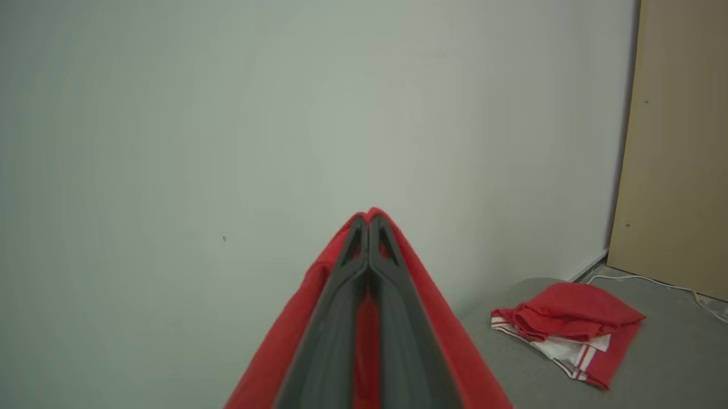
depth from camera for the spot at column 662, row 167 34.8 in or so.
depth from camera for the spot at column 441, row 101 21.3 in or so.
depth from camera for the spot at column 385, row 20 18.0 in or so.
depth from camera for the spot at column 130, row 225 13.1 in or so.
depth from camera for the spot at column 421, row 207 22.1 in or so.
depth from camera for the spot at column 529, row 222 30.0 in or so.
